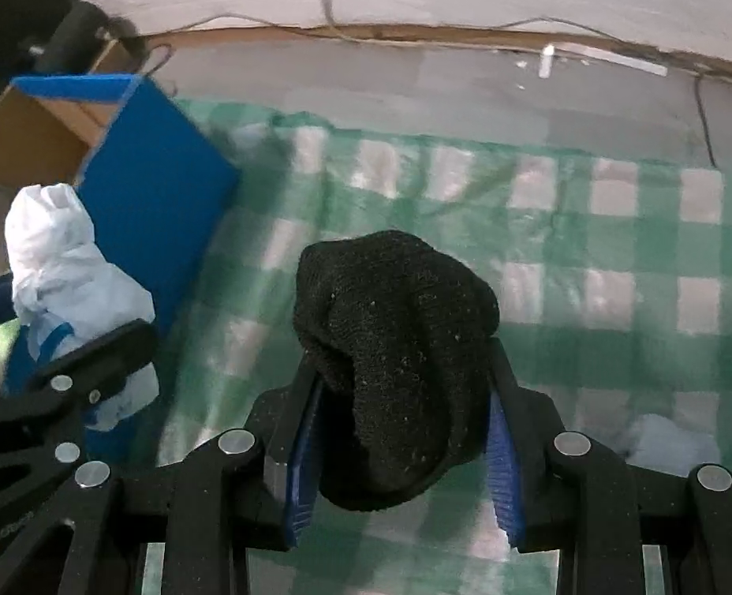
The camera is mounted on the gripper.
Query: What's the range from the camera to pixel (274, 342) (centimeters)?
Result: 28.6
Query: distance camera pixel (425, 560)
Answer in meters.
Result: 0.238
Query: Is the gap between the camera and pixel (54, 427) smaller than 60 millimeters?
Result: No
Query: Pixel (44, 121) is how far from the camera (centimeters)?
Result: 35.4
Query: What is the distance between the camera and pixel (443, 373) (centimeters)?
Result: 9.5
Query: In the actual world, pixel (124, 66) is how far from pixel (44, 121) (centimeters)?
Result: 80.7
